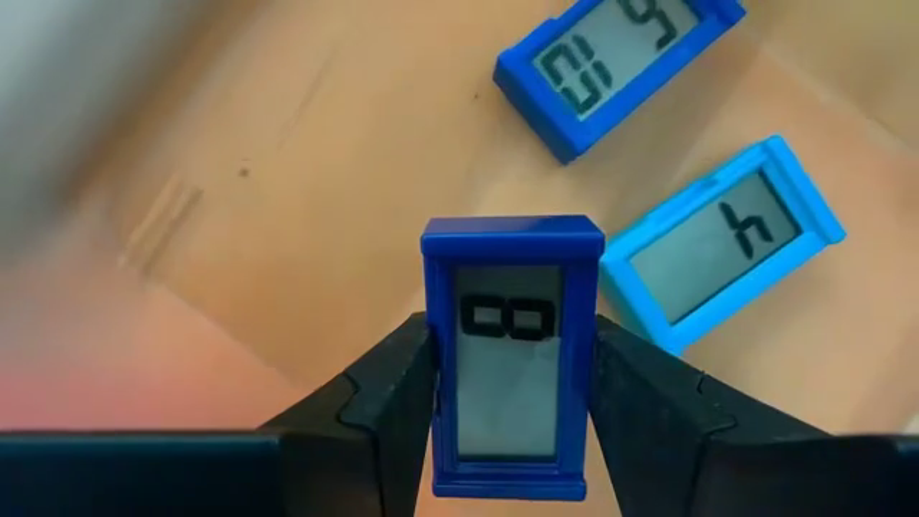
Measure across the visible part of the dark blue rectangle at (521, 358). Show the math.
Real span ≈ 3.1 cm
Edge pixels: (438, 358), (592, 358)
Span in the image = 592 - 438 = 154 px
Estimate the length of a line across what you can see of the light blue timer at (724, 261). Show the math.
Real span ≈ 3.5 cm
Edge pixels: (678, 194), (751, 299)
Span in the image = √((751 - 678)² + (299 - 194)²) = 128 px
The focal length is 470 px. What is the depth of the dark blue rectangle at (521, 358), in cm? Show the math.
Depth = focal length · real span / span in the image = 470 · 3.1 / 154 = 9.5 cm
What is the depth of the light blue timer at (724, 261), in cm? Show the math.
Depth = focal length · real span / span in the image = 470 · 3.5 / 128 = 12.9 cm
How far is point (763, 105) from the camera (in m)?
0.143
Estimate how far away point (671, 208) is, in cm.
12.8
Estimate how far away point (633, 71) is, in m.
0.127
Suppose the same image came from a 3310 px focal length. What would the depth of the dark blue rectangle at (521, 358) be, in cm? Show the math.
Depth = focal length · real span / span in the image = 3310 · 3.1 / 154 = 66.6 cm
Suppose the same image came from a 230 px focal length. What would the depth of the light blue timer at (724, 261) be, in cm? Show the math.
Depth = focal length · real span / span in the image = 230 · 3.5 / 128 = 6.3 cm
